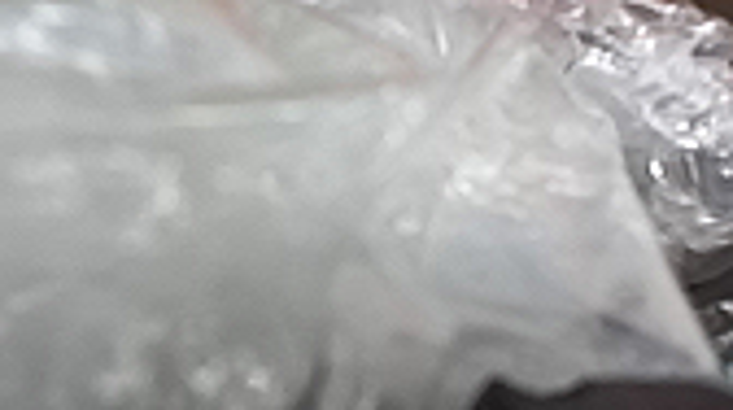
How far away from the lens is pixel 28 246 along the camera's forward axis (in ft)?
0.290

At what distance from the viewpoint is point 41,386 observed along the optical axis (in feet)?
0.255

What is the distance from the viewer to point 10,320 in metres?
0.084

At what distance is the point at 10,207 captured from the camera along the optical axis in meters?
0.093

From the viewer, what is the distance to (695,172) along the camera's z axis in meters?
0.127

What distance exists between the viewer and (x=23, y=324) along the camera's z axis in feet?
0.276

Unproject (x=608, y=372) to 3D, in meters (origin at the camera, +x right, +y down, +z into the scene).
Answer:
(0.063, 0.044, 0.103)

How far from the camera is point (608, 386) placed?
0.242ft

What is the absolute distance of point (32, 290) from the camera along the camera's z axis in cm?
8.7

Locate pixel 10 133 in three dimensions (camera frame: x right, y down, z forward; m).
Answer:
(-0.090, -0.018, 0.100)
